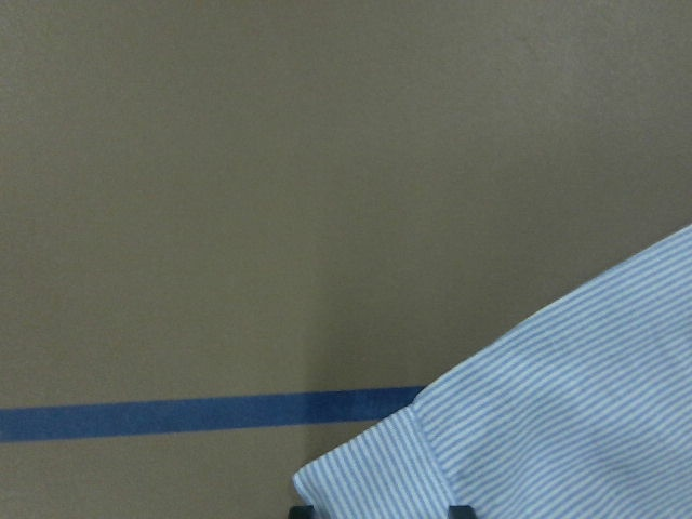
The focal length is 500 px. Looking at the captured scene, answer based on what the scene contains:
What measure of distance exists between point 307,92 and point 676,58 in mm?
137

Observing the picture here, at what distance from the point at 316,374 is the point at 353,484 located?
0.036 meters

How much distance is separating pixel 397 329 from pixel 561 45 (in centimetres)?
11.7

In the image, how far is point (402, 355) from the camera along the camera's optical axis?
0.165m

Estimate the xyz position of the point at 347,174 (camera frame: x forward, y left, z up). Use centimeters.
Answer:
(16.7, 0.0, 2.9)

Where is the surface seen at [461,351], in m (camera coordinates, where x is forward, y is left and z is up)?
(0.168, -0.038, -0.030)

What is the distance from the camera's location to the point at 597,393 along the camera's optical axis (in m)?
0.167

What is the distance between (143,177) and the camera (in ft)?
0.523

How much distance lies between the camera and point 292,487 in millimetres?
158

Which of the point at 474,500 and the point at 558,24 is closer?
the point at 474,500

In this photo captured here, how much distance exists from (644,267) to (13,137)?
8.39 inches

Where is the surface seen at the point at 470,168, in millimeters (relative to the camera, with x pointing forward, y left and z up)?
(172, -43, 32)

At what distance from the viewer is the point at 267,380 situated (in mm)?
160

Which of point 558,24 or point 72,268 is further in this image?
point 558,24

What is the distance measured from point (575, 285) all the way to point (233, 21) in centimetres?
14.6

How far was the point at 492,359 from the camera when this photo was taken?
0.166 metres

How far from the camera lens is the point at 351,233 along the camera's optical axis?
0.166 metres

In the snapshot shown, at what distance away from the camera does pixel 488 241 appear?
171 mm

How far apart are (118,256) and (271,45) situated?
3.33 inches

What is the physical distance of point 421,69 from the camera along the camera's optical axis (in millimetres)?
172
